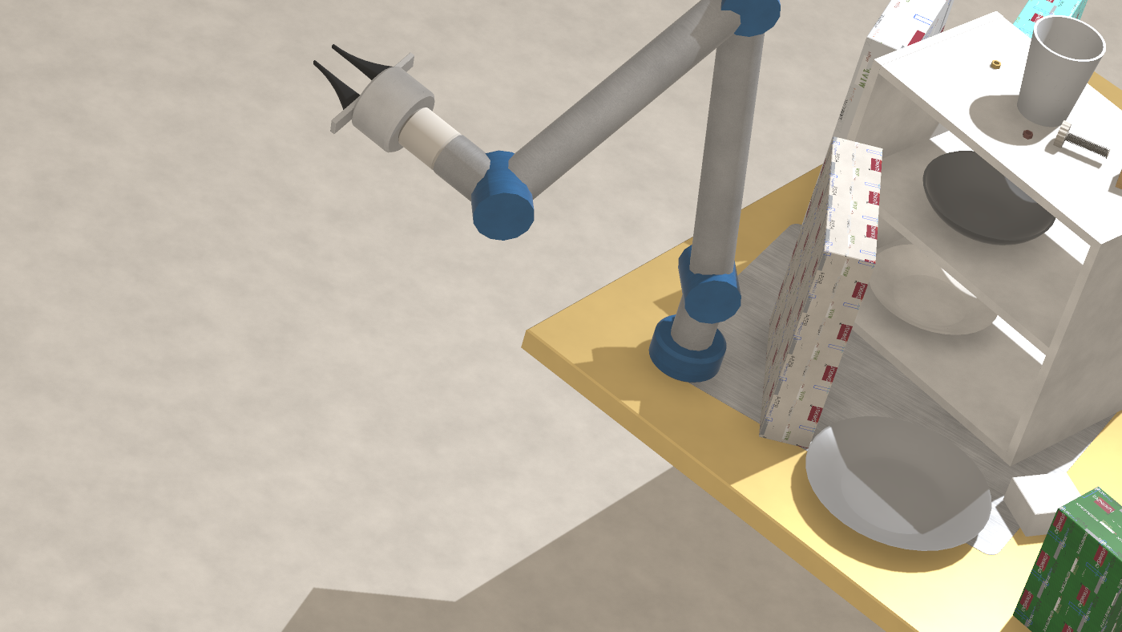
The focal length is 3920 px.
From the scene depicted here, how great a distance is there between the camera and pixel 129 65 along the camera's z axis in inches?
228.26

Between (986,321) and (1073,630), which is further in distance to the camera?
(986,321)

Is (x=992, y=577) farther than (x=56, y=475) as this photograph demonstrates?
No

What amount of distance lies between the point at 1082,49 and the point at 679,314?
1.700ft

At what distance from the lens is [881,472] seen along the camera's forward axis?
4212mm

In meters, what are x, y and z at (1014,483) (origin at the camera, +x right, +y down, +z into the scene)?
(0.486, 0.179, 4.205)

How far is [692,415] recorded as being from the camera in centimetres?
422.0

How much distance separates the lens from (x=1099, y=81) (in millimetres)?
4880

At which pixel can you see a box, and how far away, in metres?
(821, 292), 4.084 metres

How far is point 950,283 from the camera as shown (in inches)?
176.07

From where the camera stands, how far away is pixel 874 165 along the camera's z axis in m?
4.182

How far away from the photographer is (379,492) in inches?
205.57

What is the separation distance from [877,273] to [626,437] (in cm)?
104.2

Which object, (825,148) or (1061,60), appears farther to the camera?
(825,148)

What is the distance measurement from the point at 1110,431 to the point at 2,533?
58.21 inches

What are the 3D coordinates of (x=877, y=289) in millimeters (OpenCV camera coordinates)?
(357, -29, 4412)

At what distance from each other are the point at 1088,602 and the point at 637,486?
1.412 meters

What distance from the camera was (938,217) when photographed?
4.308 metres
